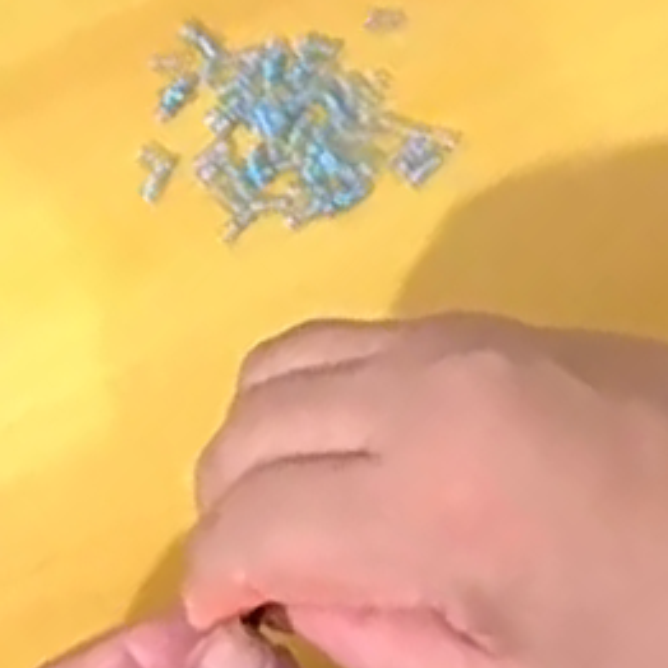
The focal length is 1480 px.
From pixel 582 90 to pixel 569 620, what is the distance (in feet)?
0.732

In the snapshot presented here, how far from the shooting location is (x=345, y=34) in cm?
43.3

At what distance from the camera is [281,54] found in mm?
425

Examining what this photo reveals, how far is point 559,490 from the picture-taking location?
0.245 m

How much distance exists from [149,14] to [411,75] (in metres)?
0.078

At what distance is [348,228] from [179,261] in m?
0.048

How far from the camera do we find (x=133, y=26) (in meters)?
0.423

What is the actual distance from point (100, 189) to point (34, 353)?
1.99 inches

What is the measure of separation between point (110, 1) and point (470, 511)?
0.785 ft

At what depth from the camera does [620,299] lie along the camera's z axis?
422mm

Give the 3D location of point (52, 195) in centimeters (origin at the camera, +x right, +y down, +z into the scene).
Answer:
(-7.7, -3.8, 40.1)

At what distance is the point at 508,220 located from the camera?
0.422 metres

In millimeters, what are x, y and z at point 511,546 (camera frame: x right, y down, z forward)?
(28, 34, 243)

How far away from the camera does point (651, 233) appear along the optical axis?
42.8cm

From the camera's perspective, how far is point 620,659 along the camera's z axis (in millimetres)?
254

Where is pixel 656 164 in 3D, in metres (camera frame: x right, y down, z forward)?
(0.091, -0.049, 0.433)

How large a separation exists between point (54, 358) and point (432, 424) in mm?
162

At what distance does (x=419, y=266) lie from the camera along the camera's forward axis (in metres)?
0.411
